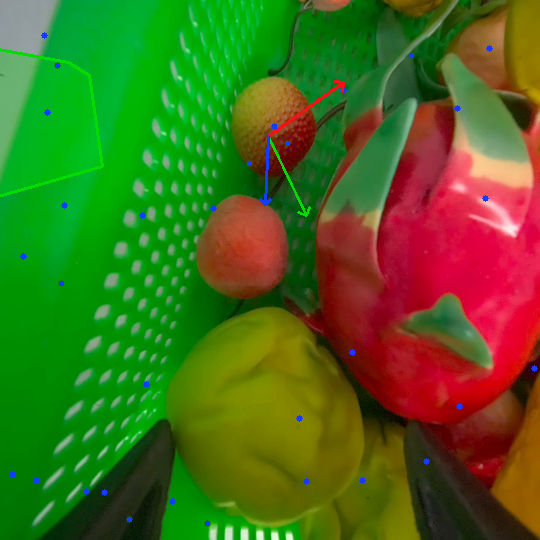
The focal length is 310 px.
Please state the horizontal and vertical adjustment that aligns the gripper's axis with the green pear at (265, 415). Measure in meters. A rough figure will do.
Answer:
0.01m left, 0.01m up
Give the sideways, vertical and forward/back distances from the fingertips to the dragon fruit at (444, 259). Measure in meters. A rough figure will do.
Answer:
0.04m right, 0.05m up, 0.01m forward
